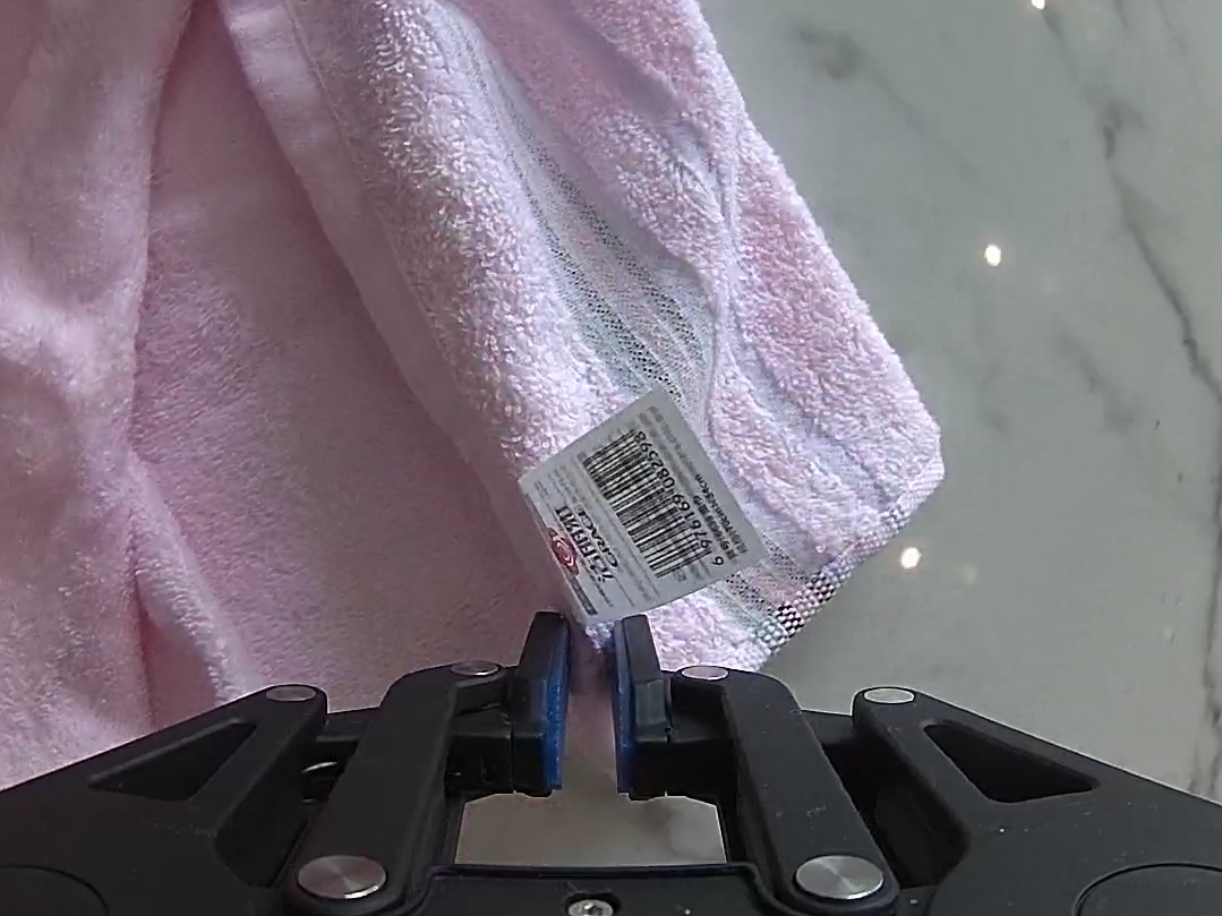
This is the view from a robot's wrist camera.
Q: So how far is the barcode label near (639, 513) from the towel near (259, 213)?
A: About 10 cm
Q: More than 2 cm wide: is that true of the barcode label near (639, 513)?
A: Yes
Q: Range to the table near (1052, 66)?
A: About 23 cm
